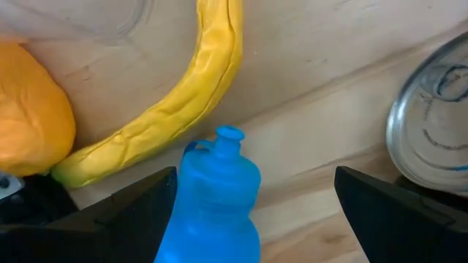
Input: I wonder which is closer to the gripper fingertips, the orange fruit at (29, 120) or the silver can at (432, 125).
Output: silver can
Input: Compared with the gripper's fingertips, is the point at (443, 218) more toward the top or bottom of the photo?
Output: bottom
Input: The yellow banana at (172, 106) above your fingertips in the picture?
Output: yes
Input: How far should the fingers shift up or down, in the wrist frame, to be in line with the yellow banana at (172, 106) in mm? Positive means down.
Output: -25
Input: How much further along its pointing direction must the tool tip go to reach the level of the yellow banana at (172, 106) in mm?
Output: 32
